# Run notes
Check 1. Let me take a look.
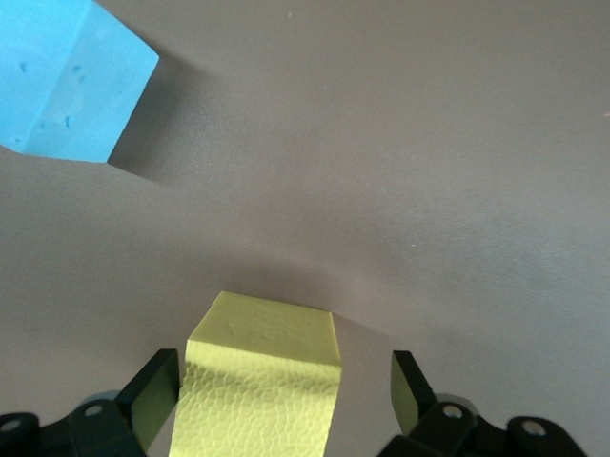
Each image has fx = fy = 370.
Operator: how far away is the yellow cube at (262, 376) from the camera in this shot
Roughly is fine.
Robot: 14 centimetres
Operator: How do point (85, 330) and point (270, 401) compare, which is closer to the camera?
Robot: point (270, 401)
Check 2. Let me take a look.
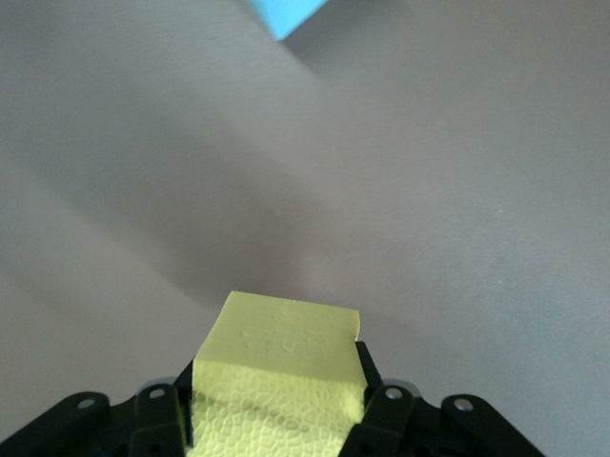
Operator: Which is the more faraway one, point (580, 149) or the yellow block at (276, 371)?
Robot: point (580, 149)
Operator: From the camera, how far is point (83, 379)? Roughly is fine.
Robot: 28 centimetres
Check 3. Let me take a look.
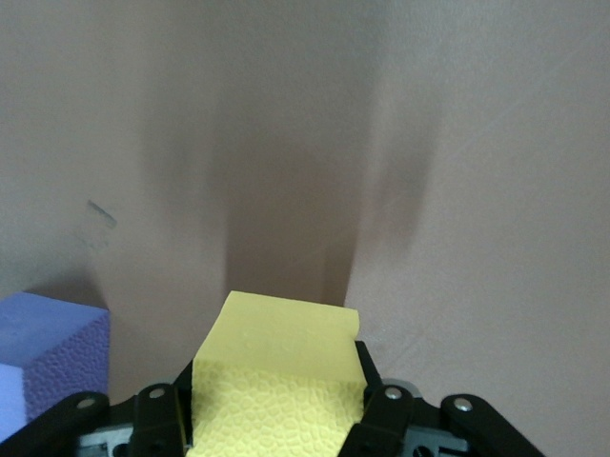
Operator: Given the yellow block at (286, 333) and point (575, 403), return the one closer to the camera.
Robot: the yellow block at (286, 333)
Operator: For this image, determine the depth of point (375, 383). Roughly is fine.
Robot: 12 centimetres
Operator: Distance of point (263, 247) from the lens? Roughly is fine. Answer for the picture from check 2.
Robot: 24 centimetres
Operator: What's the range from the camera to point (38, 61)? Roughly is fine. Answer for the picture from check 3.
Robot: 19 centimetres
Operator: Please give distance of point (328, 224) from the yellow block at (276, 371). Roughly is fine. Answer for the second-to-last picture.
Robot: 13 centimetres
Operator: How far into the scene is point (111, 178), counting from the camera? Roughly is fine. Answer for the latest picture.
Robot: 20 centimetres
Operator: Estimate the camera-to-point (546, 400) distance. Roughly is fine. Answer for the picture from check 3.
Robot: 20 centimetres
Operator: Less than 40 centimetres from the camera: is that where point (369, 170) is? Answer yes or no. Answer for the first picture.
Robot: yes
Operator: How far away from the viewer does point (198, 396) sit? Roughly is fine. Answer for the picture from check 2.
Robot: 12 centimetres
